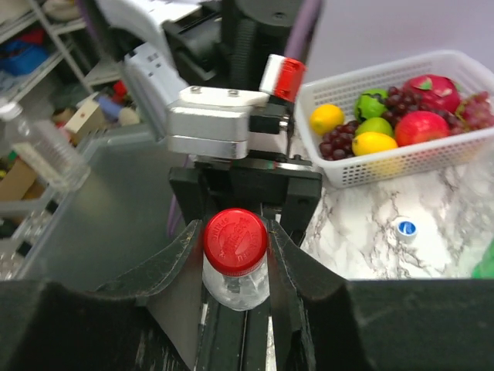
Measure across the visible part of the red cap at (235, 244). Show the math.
Actual size ~ 2.9 cm
Endpoints: (235, 209), (235, 275)
Apparent size = 275 - 209 = 66 px
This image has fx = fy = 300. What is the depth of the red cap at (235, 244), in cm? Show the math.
Depth = focal length * actual size / apparent size = 300 * 2.9 / 66 = 13.2 cm
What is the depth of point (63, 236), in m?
0.666
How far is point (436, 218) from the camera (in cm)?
48.9
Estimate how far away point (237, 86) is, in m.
0.227
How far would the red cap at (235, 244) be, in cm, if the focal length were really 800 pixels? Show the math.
Depth = focal length * actual size / apparent size = 800 * 2.9 / 66 = 35.2 cm
